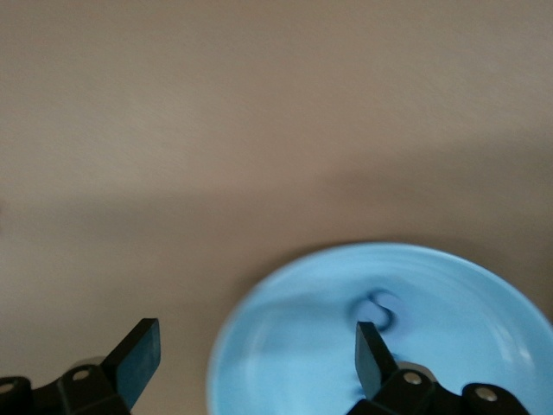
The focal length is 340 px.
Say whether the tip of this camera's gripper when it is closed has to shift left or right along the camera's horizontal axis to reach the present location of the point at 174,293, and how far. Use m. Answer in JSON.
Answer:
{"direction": "left", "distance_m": 0.058}

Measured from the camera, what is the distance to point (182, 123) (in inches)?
7.76

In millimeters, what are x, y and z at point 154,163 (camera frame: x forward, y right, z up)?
(204, -76, 29)

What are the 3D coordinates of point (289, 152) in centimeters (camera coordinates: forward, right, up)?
(19.2, 0.6, 3.3)

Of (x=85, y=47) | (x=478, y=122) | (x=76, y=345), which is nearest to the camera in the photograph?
(x=478, y=122)

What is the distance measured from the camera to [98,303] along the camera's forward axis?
0.23m

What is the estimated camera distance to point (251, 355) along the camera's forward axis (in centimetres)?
20.5

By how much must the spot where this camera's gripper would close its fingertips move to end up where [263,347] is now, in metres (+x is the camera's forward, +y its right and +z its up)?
(0.041, 0.000, -0.022)

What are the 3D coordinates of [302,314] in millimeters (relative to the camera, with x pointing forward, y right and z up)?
(201, 14, -62)

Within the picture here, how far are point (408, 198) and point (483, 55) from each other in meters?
0.08

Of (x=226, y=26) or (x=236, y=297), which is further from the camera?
(x=236, y=297)

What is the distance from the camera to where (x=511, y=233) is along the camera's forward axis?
7.23 inches

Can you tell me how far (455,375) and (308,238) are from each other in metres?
0.12

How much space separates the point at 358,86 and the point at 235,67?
69 millimetres

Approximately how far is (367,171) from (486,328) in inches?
4.28

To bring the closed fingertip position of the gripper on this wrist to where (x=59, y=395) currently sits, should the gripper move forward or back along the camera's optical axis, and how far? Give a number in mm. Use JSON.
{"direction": "back", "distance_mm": 67}

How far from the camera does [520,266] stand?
0.611ft

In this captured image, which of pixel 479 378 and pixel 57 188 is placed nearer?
pixel 479 378

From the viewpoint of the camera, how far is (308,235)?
199 mm

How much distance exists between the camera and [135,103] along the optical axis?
0.20 metres

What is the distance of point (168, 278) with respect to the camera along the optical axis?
216 mm

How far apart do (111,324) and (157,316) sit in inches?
1.40

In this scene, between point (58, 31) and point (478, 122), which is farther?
point (58, 31)

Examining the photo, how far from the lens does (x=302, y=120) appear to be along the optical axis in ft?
0.62

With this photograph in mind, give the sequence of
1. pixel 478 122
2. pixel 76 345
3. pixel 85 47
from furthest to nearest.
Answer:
1. pixel 76 345
2. pixel 85 47
3. pixel 478 122

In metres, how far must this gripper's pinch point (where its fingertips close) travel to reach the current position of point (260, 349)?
0.05

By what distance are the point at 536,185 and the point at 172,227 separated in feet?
0.68
